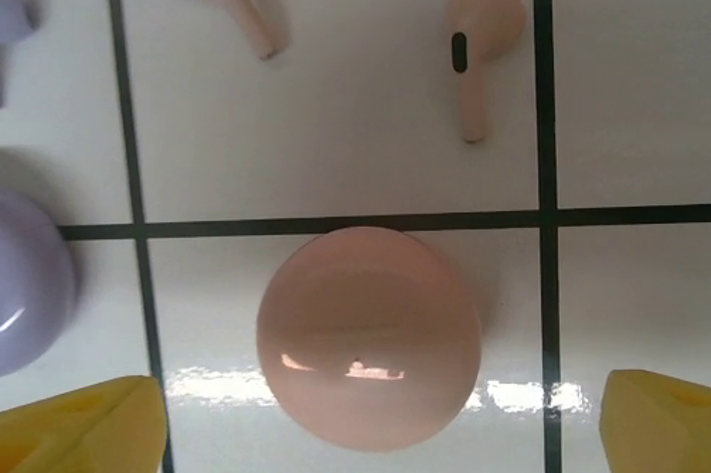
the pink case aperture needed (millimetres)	49
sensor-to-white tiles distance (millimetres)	130
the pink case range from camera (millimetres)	117
